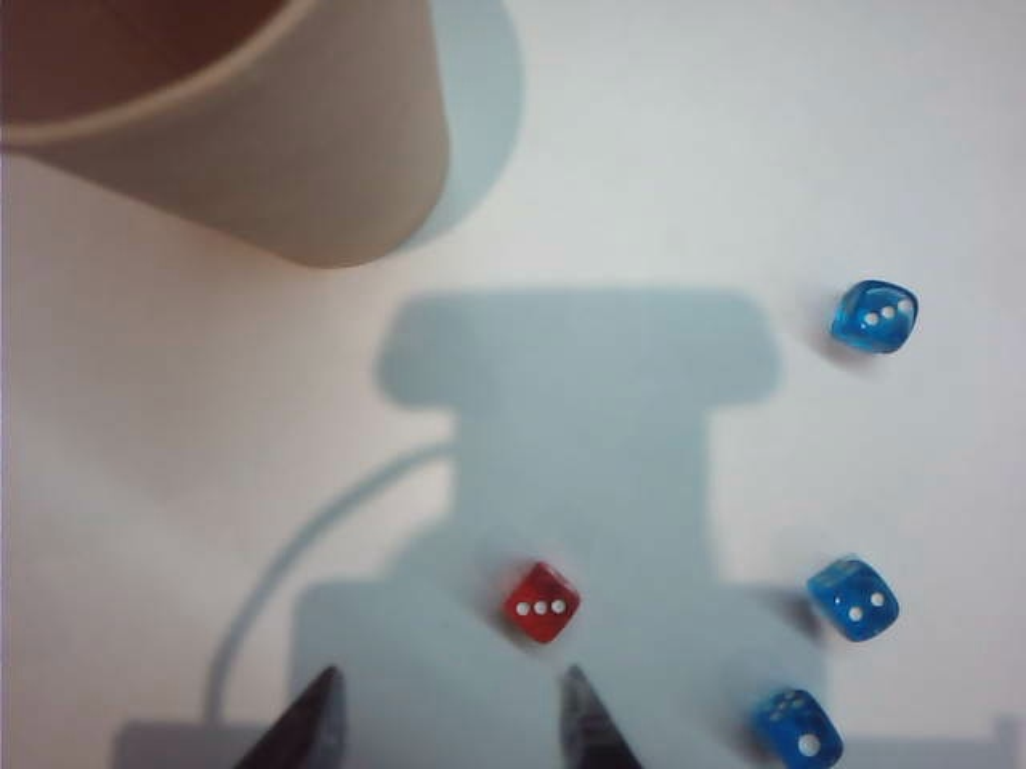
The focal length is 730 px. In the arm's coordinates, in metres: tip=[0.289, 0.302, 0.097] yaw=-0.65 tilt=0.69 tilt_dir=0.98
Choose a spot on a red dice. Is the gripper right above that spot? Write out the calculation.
Red dice: at (542, 604)
Where the gripper would land: (498, 593)
Offset right in the image ≈ 0.010 m
Offset up in the image ≈ 0.000 m
Image right, in the arm's axes = (cos(yaw), sin(yaw)) = (cos(-0.65), sin(-0.65)) = (0.796, -0.605)
Image up, in the arm's axes = (-sin(yaw), cos(yaw)) = (0.605, 0.796)
Move = offset right × image right + offset up × image up = 0.010 × (0.796, -0.605) + 0.000 × (0.605, 0.796) = (0.008, -0.006) m
Goal = tip + move = (0.289, 0.302) + (0.008, -0.006) = (0.297, 0.296) m
Length of the move = √(0.008² + (-0.006)²) = 0.010 m
Lined up (within 0.02 m)? 0.010 < 0.02, so yes
